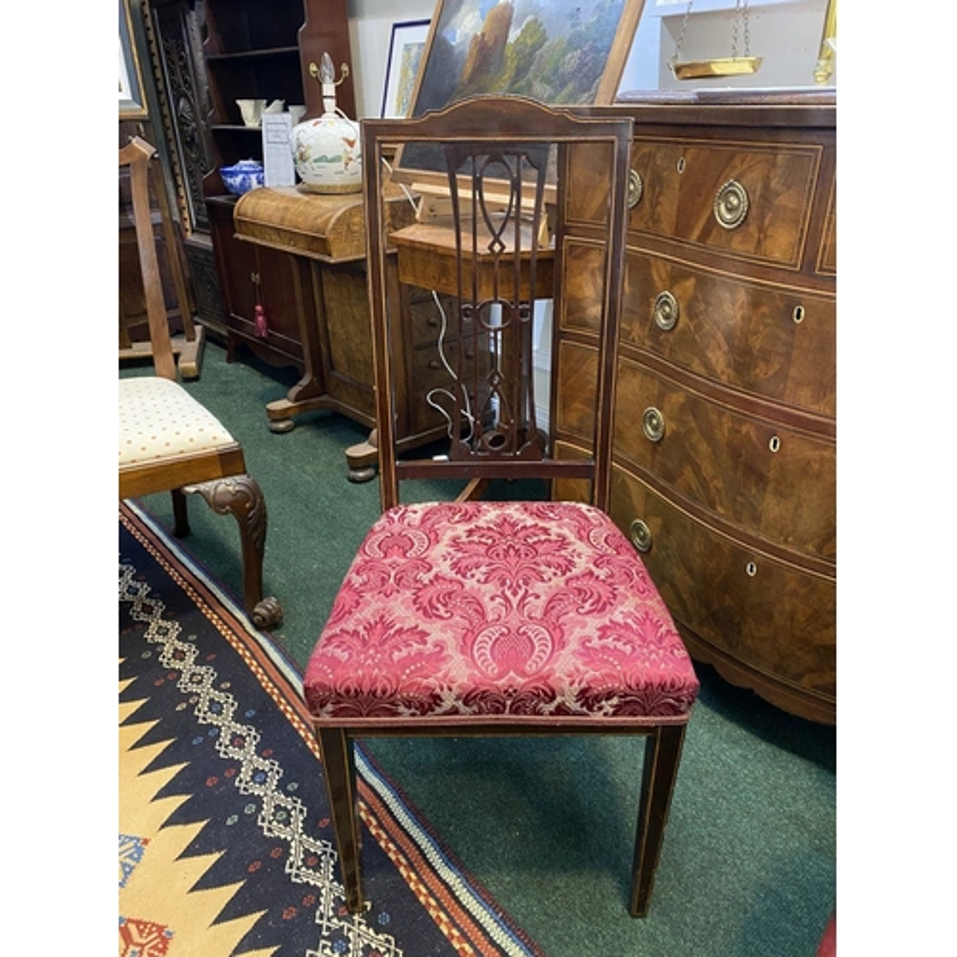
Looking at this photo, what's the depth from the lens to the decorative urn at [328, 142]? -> 2.295 m.
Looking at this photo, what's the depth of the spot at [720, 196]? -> 1.336 m.
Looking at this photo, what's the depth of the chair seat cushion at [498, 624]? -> 1.179 m.
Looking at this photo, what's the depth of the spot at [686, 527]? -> 1.547 m.
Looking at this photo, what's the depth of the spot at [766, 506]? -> 1.410 m.
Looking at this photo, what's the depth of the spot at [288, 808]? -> 1.466 m.
